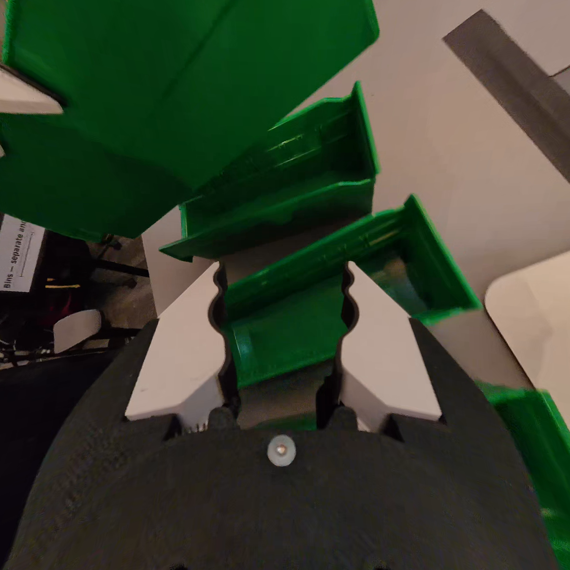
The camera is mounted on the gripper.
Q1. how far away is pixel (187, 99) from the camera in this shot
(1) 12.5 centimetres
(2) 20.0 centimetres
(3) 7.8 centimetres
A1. (1)

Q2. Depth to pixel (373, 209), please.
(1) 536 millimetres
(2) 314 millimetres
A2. (2)

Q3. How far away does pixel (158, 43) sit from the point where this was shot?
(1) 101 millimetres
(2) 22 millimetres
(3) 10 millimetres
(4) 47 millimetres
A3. (1)

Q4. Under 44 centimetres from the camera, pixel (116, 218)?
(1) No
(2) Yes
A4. (2)

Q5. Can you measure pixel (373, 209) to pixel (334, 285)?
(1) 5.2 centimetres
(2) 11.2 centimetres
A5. (2)

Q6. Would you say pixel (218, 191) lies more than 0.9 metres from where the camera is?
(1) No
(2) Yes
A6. (1)

